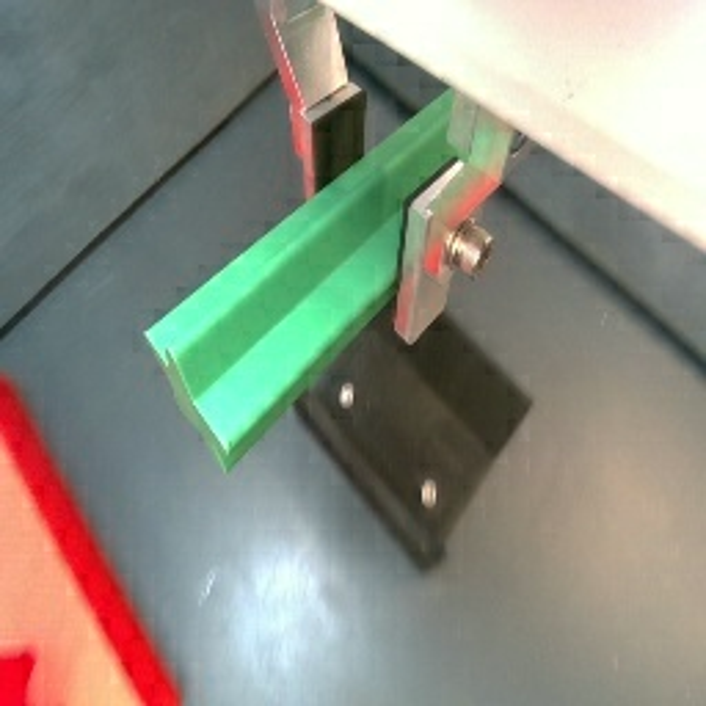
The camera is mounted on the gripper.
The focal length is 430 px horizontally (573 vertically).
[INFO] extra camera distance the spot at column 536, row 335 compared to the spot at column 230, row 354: 8.4in.
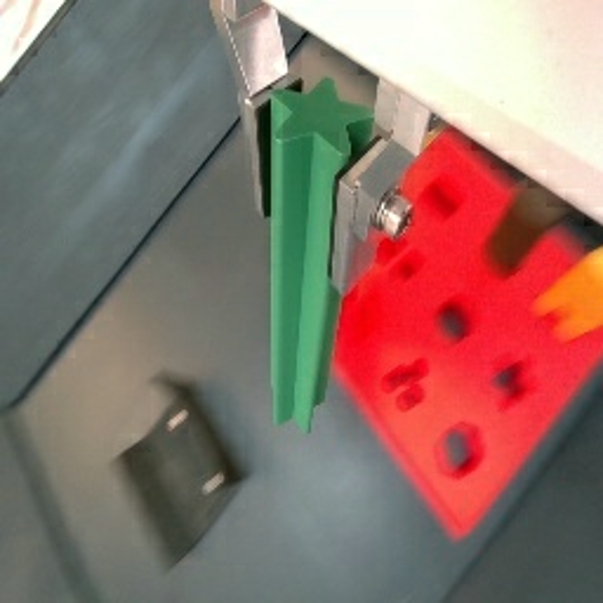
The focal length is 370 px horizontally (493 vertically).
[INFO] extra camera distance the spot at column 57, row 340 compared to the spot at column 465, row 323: 5.0in.
